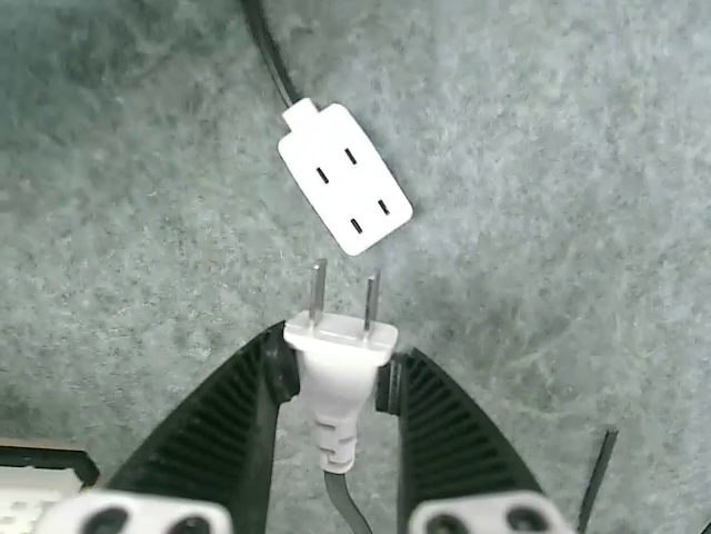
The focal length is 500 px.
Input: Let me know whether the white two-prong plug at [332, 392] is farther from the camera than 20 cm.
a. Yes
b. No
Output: b
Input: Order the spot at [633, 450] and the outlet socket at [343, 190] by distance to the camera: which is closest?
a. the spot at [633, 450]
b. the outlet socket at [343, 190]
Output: b
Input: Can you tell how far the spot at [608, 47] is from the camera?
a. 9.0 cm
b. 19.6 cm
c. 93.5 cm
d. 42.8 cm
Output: b
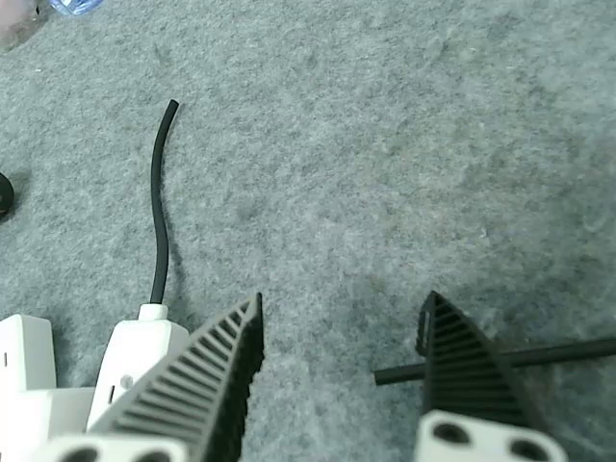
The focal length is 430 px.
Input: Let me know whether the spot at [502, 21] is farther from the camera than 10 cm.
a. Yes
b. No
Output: a
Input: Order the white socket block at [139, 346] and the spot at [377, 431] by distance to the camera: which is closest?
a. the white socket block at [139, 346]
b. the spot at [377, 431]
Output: b
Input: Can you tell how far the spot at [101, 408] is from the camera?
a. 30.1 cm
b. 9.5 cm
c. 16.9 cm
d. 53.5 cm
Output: c
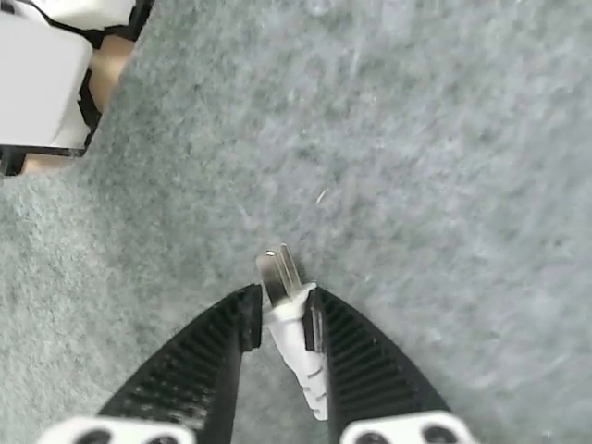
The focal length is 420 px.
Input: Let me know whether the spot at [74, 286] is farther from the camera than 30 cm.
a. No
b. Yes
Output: a
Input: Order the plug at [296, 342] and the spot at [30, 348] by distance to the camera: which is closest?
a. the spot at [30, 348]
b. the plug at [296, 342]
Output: b
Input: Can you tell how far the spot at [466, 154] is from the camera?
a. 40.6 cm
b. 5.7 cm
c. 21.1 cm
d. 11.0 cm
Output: d
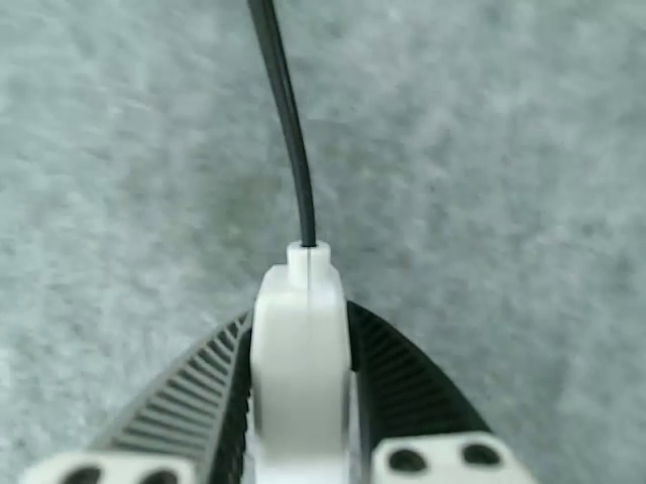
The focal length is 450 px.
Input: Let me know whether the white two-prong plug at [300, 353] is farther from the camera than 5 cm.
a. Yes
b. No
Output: a
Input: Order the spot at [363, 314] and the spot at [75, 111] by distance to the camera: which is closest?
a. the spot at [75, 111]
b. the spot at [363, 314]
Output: b
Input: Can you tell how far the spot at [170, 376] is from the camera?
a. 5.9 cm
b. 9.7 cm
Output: b
